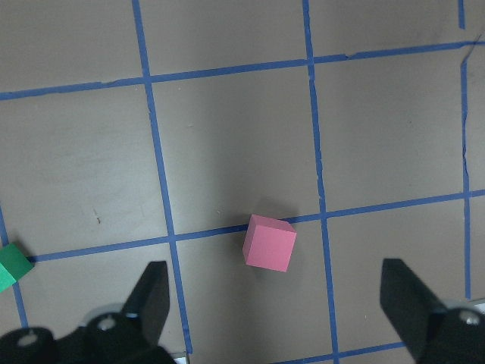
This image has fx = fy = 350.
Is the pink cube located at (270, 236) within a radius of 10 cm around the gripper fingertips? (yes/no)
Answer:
no
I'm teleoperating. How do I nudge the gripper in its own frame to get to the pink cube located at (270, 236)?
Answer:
right: 1.2 cm, down: 10.5 cm, forward: 31.4 cm
